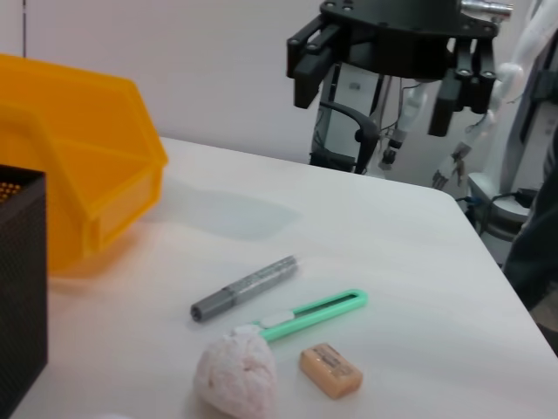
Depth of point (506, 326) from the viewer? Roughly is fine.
41 centimeters

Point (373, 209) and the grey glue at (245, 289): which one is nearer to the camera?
the grey glue at (245, 289)

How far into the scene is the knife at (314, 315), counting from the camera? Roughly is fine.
36 centimeters

